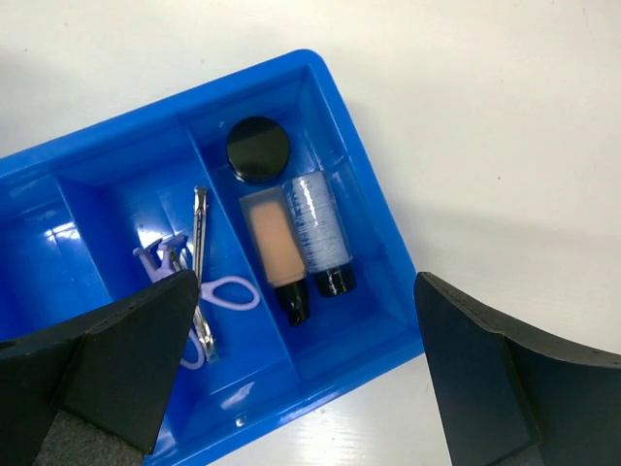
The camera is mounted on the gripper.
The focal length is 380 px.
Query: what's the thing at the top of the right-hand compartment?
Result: it's a round container with a black top.
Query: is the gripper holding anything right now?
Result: no, nothing between its fingers
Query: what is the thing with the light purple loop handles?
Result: it looks like a pair of scissors.
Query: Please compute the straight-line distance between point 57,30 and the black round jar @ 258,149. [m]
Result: 0.178
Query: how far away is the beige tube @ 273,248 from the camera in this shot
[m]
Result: 0.269
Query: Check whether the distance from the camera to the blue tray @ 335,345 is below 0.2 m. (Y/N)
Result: N.
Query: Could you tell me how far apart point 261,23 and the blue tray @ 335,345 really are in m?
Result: 0.259
